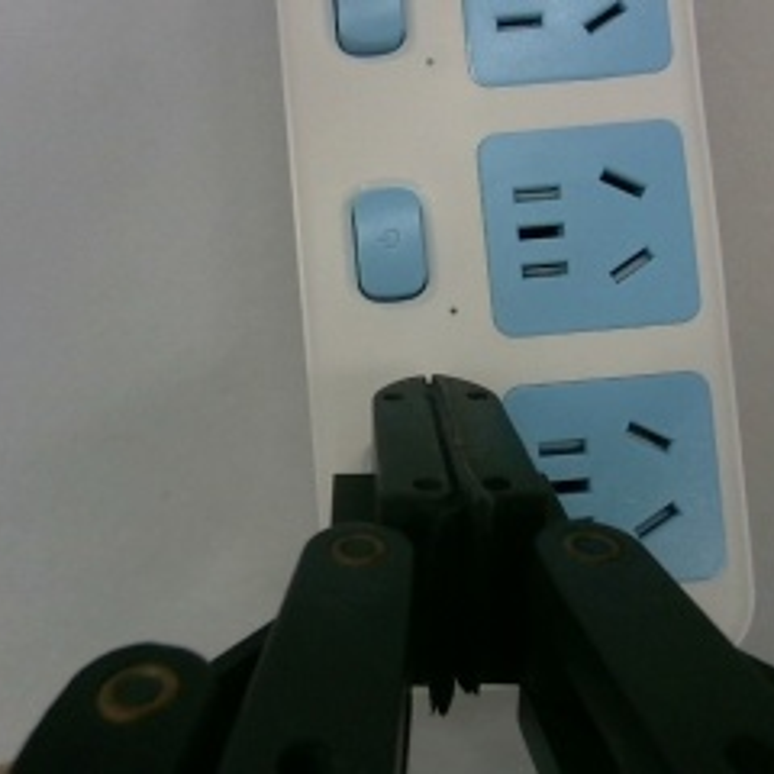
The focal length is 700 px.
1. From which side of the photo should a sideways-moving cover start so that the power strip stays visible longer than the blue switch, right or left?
Left.
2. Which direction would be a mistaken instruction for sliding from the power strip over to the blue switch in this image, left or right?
Right.
